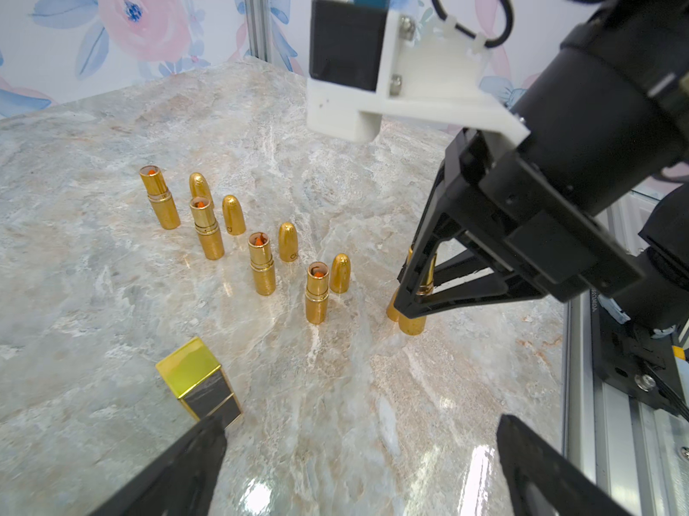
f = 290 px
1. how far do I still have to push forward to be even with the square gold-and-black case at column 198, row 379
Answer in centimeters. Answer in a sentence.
The gripper's remaining advance to be level with the square gold-and-black case at column 198, row 379 is 4.0cm.
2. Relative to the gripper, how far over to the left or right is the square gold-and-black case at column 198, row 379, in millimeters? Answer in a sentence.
The lateral move that lines the hand up with the square gold-and-black case at column 198, row 379 is 80mm left.
